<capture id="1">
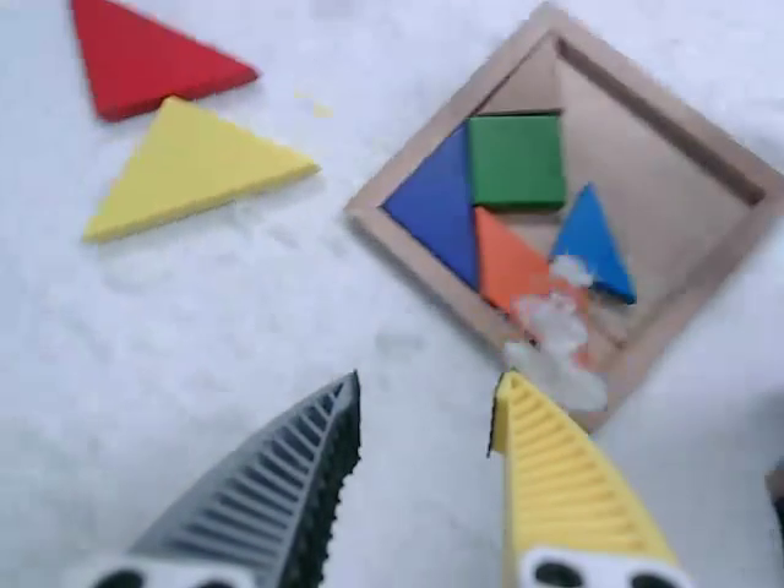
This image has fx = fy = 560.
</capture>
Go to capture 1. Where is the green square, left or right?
right

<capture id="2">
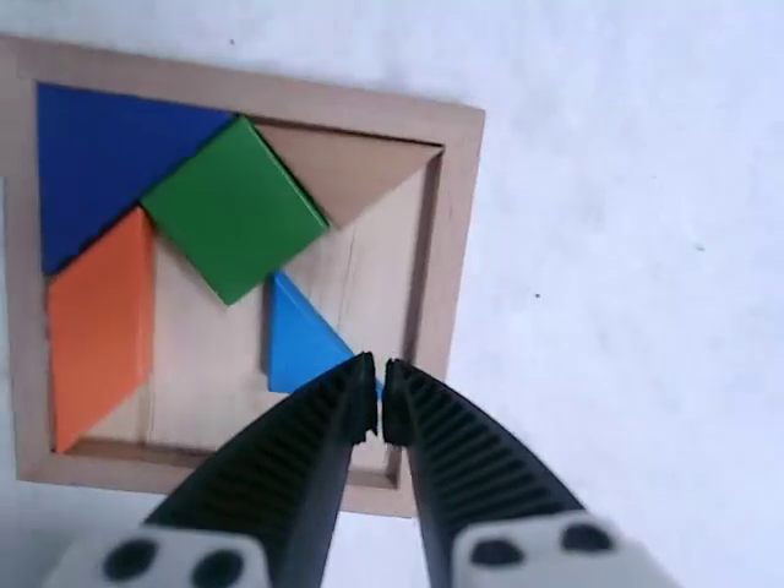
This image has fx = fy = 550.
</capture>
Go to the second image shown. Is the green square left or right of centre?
left

